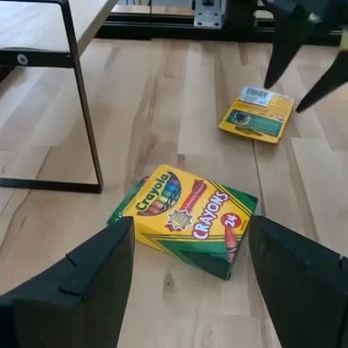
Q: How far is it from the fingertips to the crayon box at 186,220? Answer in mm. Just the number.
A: 157
